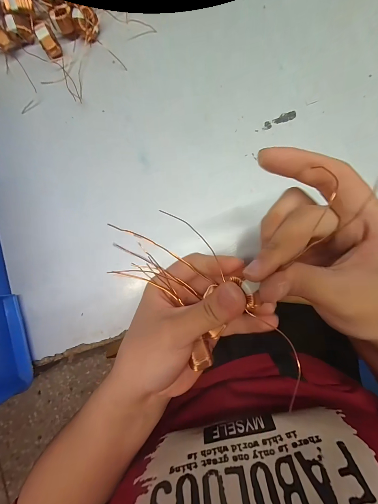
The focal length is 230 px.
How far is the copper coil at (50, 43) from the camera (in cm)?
23.1
